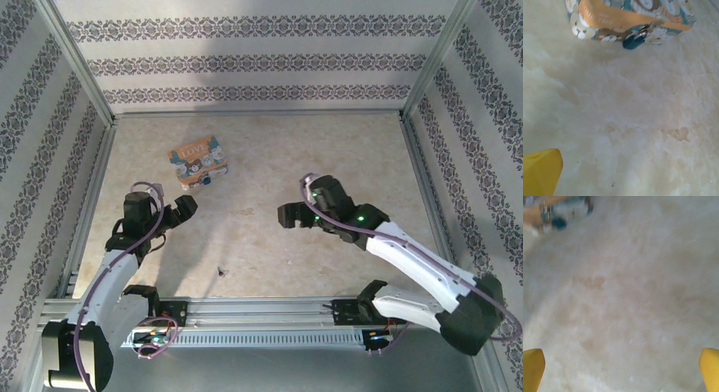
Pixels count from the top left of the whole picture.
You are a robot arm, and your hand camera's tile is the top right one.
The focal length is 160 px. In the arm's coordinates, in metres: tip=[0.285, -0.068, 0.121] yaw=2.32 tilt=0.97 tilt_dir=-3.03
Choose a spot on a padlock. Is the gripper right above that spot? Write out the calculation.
Padlock: at (631, 16)
Going straight down, the gripper lands at: (575, 150)
Offset right in the picture ~ 0.020 m
Offset up in the picture ~ 0.141 m
Picture right, in the arm's axes = (cos(yaw), sin(yaw)) = (cos(2.32), sin(2.32)) = (-0.681, 0.732)
Picture up, in the arm's axes = (-sin(yaw), cos(yaw)) = (-0.732, -0.681)
Move = offset right * picture right + offset up * picture up = 0.020 * (-0.681, 0.732) + 0.141 * (-0.732, -0.681) = (-0.117, -0.081) m
Goal = tip + move = (0.285, -0.068) + (-0.117, -0.081) = (0.168, -0.149) m
Length of the move = sqrt((-0.117)**2 + (-0.081)**2) = 0.142 m
Lined up (within 0.02 m)? 0.142 >= 0.02, so no
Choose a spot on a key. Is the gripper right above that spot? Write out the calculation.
Key: at (633, 40)
Going straight down, the gripper lands at: (575, 150)
Offset right in the picture ~ 0.056 m
Offset up in the picture ~ 0.150 m
Picture right, in the arm's axes = (cos(yaw), sin(yaw)) = (cos(2.32), sin(2.32)) = (-0.681, 0.732)
Picture up, in the arm's axes = (-sin(yaw), cos(yaw)) = (-0.732, -0.681)
Move = offset right * picture right + offset up * picture up = 0.056 * (-0.681, 0.732) + 0.150 * (-0.732, -0.681) = (-0.148, -0.061) m
Goal = tip + move = (0.285, -0.068) + (-0.148, -0.061) = (0.137, -0.129) m
Length of the move = sqrt((-0.148)**2 + (-0.061)**2) = 0.160 m
Lined up (within 0.02 m)? 0.160 >= 0.02, so no
